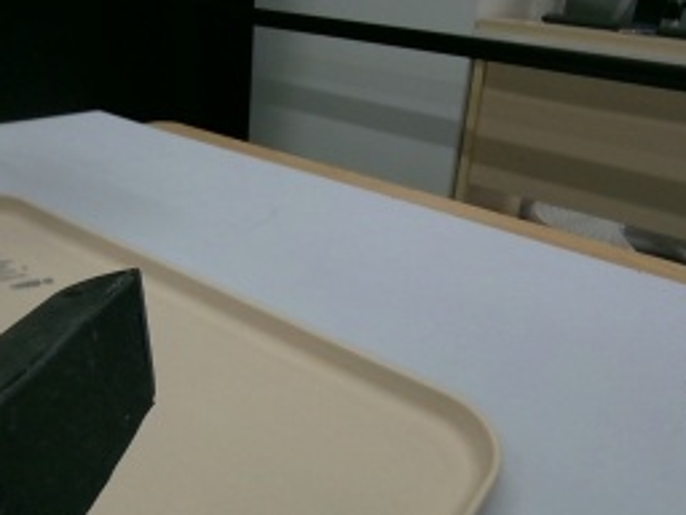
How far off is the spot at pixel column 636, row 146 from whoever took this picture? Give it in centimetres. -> The camera sees the spot at pixel column 636, row 146 at a depth of 125.4 centimetres.
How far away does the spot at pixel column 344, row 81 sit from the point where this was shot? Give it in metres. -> In camera coordinates, the spot at pixel column 344, row 81 has a depth of 1.623 metres.
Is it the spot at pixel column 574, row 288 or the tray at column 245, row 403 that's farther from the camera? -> Of the pair the spot at pixel column 574, row 288 and the tray at column 245, row 403, the one farther out is the spot at pixel column 574, row 288.
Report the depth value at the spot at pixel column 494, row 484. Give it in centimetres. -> The spot at pixel column 494, row 484 sits 20.8 centimetres from the camera.
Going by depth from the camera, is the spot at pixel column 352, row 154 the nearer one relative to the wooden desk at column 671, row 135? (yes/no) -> No.
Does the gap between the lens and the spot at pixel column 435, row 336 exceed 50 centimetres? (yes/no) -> No.
